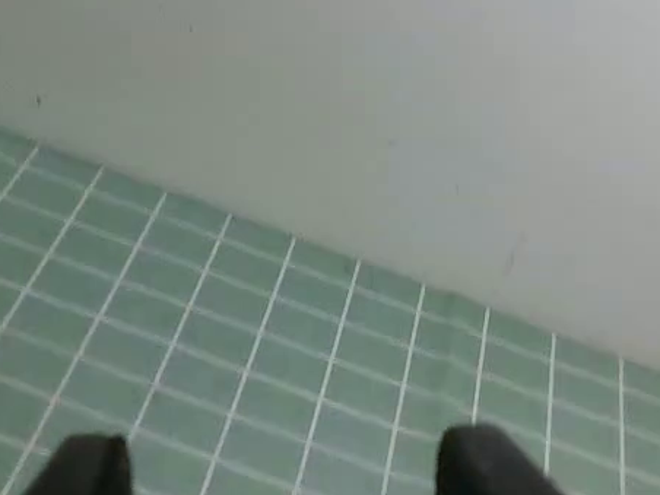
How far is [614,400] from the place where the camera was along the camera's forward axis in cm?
87.9

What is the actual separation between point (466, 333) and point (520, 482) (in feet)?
2.585

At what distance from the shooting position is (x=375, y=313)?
876mm

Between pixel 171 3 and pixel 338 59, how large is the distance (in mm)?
111

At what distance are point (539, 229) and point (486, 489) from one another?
78.5 cm

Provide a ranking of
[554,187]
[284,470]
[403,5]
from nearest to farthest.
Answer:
1. [284,470]
2. [403,5]
3. [554,187]

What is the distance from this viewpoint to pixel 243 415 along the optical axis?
766mm

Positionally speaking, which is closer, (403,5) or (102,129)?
(403,5)

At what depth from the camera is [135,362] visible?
774 mm

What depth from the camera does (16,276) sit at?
80.2 centimetres

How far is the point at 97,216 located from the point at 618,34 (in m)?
0.349

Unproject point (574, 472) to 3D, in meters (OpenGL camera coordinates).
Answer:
(0.145, -0.134, -0.814)

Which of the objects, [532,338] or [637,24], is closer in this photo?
[637,24]

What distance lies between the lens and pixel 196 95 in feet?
2.846

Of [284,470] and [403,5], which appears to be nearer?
[284,470]

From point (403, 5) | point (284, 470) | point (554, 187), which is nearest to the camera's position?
point (284, 470)

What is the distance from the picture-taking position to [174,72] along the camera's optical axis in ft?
2.824

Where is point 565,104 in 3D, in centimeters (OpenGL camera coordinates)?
(14.3, 8.7, -81.4)

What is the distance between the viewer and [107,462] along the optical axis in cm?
10.9

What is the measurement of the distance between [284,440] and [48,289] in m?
0.172

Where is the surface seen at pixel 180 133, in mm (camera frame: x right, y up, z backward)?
(-101, 77, -889)

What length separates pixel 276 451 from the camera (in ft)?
2.469

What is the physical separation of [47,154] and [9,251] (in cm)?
11.4
